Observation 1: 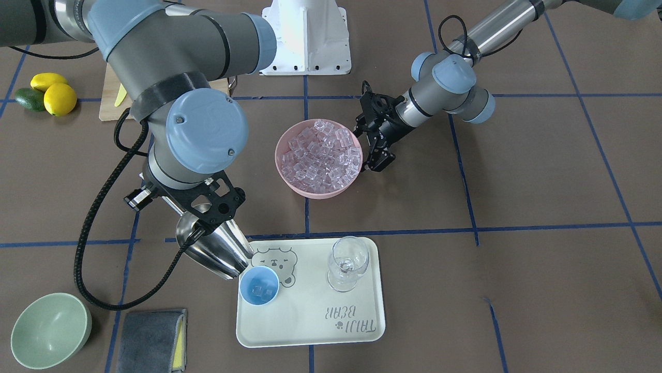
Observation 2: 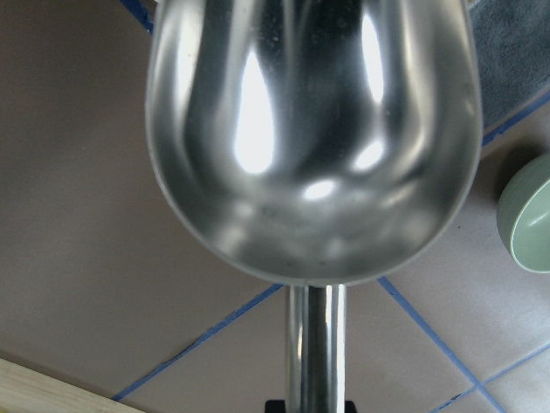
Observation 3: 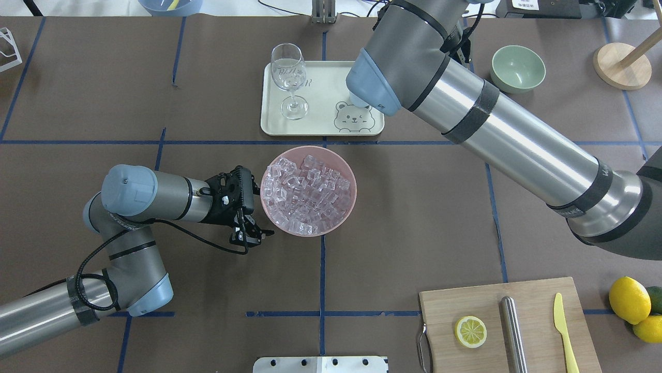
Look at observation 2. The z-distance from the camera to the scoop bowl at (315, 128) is 13.2 cm.
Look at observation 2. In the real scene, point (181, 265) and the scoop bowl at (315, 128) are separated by 29.6 cm, point to point.
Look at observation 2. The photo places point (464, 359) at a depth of 58.1 cm.
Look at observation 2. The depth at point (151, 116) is 13.5 cm.
